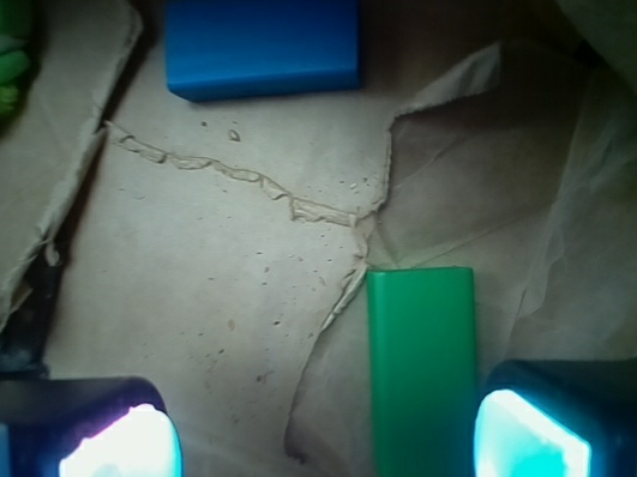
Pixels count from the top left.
Point x=409, y=97: less than 60 mm from camera? Return a boolean.
False
What's the depth of point x=391, y=0 in this frame in millimeters?
131 mm
How far off is point x=517, y=28 from point x=466, y=396 in millimeters?
114 mm
For this image, determine the depth of point x=599, y=76. In millimeters, please.
120 mm
If you stretched a string from point x=13, y=150 straight to point x=599, y=76, how long would it be in millimeters?
212 mm
